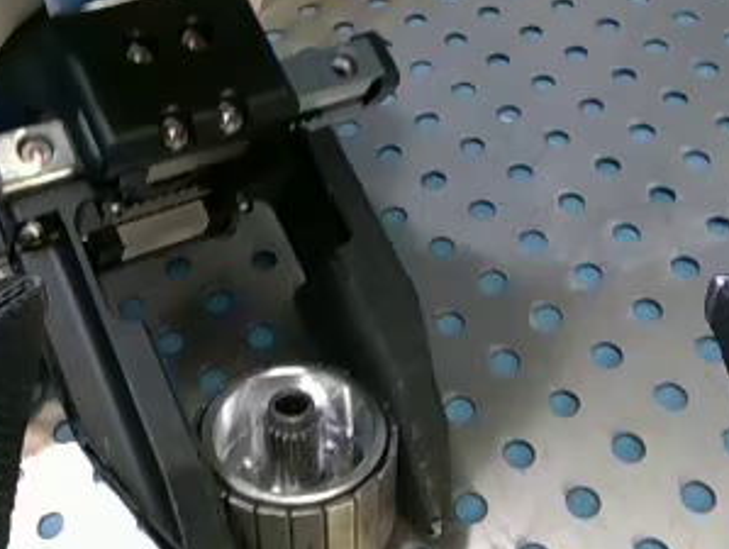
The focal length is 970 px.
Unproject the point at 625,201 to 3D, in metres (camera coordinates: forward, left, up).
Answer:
(0.224, -0.059, 0.017)

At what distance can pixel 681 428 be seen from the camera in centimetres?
19.1

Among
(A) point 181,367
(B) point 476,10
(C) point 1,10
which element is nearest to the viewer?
(C) point 1,10

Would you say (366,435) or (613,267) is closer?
(366,435)

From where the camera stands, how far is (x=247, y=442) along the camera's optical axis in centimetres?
16.4

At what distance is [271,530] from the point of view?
0.155 metres

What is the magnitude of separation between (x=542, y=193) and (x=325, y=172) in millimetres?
65

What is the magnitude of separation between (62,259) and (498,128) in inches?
4.83

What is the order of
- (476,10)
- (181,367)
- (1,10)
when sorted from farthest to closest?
(476,10) → (181,367) → (1,10)

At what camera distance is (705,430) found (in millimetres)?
191

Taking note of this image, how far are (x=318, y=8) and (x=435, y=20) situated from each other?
0.035m

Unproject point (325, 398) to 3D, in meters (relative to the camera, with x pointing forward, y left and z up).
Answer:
(0.169, 0.007, -0.021)

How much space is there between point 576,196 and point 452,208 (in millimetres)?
29

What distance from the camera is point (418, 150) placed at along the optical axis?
23.7 centimetres

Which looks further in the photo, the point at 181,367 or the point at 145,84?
the point at 181,367

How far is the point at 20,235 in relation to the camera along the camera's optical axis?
15.2 cm

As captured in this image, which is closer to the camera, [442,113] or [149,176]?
[149,176]

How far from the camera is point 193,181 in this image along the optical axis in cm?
17.2

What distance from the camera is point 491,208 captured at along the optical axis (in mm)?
227

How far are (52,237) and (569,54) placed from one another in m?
0.155

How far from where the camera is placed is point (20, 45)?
0.509 feet

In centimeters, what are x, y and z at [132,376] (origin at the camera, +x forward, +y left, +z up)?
(15.3, 3.7, -1.6)

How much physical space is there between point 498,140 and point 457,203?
0.022 meters
